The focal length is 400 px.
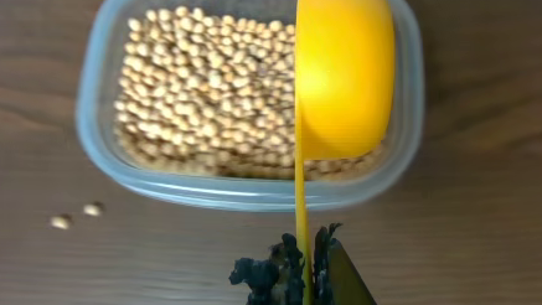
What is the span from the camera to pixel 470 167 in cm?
24.2

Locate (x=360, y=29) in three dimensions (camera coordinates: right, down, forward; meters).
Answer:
(0.025, -0.034, 0.108)

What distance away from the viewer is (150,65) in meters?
0.21

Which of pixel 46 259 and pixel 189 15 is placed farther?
pixel 46 259

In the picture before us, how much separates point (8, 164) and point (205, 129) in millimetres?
150

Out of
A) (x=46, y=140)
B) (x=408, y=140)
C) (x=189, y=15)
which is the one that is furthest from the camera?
(x=46, y=140)

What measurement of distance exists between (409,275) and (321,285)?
0.594 feet

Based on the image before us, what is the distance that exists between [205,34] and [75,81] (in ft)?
0.36

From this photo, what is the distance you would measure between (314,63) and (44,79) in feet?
0.78

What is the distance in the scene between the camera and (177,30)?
8.65 inches

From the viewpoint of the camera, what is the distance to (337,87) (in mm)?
107

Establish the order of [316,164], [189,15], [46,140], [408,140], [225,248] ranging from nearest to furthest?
1. [408,140]
2. [316,164]
3. [189,15]
4. [225,248]
5. [46,140]

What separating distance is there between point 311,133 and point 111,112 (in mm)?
125

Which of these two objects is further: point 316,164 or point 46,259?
point 46,259

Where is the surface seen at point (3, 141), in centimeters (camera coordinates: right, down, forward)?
(-17.3, -0.7, 27.1)

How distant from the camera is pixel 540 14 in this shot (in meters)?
0.26

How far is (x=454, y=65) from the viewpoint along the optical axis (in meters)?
0.26

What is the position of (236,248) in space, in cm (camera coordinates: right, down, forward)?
(-2.0, 5.7, 24.5)

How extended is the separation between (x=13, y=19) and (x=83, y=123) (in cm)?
16.0

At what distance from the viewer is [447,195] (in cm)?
24.0

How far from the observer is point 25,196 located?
0.861 ft

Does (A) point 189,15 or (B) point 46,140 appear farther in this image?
(B) point 46,140

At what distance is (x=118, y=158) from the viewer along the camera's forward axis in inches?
7.47
